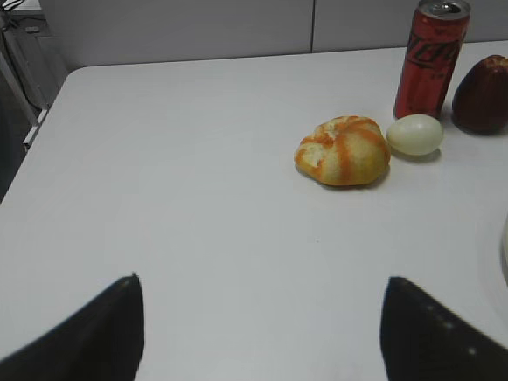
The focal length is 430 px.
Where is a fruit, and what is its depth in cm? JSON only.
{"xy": [486, 95], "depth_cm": 49.4}
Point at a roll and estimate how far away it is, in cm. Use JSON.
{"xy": [343, 150], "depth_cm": 46.0}
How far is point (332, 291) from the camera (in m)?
0.39
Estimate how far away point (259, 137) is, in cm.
55.0
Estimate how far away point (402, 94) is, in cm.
53.5
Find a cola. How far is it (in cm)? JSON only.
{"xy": [432, 57], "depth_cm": 47.9}
